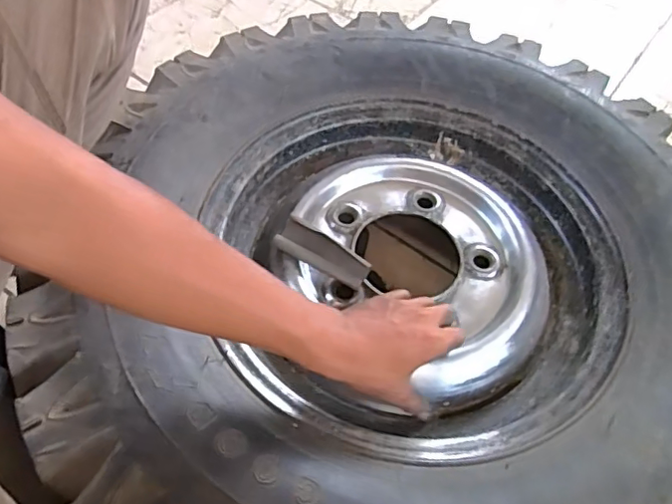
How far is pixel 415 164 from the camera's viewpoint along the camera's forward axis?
2.168 ft

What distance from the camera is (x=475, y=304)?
0.577m

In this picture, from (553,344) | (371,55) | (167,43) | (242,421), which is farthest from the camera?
(167,43)

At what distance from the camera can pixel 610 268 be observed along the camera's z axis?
0.578 m

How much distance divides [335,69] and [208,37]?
1.484 feet

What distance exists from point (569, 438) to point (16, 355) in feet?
1.553

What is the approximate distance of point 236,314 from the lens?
0.385 m

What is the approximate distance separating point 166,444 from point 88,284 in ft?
0.507

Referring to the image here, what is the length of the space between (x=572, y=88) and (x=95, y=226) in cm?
58.4

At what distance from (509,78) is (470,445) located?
0.448 metres

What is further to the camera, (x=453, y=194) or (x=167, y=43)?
(x=167, y=43)

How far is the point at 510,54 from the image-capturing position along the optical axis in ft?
2.342

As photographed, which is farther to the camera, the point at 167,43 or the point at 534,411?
the point at 167,43

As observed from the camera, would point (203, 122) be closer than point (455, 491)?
No

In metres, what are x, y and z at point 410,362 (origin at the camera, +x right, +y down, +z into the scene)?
(0.062, 0.091, 0.463)

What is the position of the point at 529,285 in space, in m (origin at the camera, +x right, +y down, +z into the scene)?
(0.196, 0.034, 0.571)

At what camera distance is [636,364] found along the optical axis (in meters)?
0.497

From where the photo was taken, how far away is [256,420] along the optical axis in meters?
0.456

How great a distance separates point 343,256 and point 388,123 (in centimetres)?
22.5

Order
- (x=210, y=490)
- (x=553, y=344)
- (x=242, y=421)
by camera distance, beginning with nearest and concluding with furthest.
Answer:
(x=210, y=490)
(x=242, y=421)
(x=553, y=344)

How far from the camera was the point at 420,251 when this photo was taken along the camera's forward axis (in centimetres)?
79.5

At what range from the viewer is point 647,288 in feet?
1.765

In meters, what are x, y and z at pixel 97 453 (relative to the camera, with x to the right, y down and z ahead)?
(-0.186, 0.157, 0.429)
